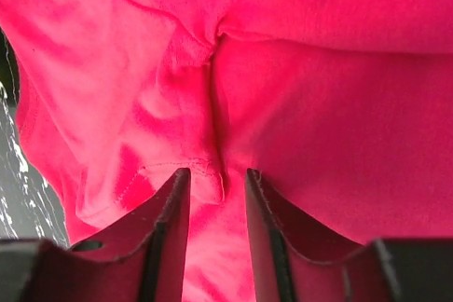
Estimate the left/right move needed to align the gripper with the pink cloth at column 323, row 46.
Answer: Right 33 mm
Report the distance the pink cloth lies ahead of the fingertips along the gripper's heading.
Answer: Roughly 8 mm
